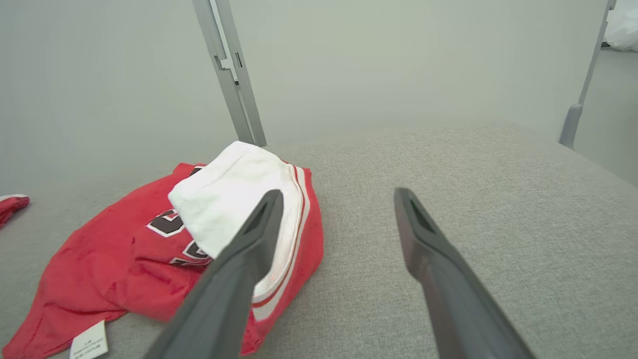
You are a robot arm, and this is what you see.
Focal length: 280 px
Where along the depth axis is point 212,211, counting from the camera? -> 21.6cm
Between point 355,0 and point 284,91, how much farther out is the latter? -> 11.0cm
How do point 101,14 and point 507,187 compare, which is closer to the camera? -> Point 507,187
Which is nearest the camera out of point 16,219 and point 255,136? -> Point 16,219
Estimate, in the real 3D scene, the distance from point 16,219 to point 355,0. -> 75.7cm
How far off is point 284,91 from point 101,14? -> 46.4cm
